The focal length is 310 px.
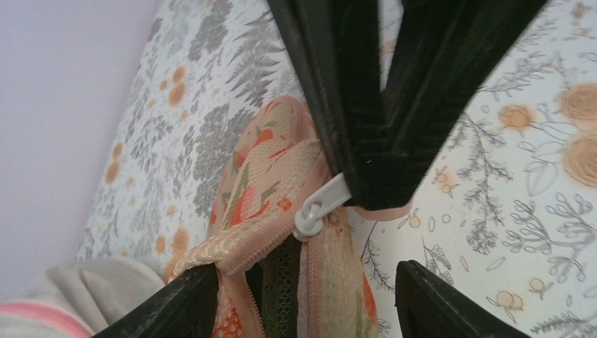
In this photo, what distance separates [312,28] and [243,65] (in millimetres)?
376

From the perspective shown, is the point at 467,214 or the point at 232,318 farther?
the point at 467,214

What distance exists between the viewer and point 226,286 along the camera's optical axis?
89 millimetres

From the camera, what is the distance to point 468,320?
0.188 feet

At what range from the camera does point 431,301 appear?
68 mm

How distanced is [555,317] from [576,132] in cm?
11.8

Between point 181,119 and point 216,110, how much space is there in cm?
7.6

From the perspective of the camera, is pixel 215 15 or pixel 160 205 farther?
pixel 215 15

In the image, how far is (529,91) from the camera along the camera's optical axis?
0.222m

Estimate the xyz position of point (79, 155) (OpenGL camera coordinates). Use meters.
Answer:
(-0.375, 0.021, -0.512)

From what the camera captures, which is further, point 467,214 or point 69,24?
point 69,24

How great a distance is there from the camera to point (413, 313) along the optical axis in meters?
0.080

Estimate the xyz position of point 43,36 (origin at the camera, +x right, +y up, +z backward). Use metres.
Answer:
(-0.400, 0.204, -0.470)

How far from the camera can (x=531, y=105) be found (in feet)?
0.716

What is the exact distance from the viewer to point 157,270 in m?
0.380

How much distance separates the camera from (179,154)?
1.408 ft

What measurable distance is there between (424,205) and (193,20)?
0.500 meters

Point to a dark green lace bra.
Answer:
(280, 286)
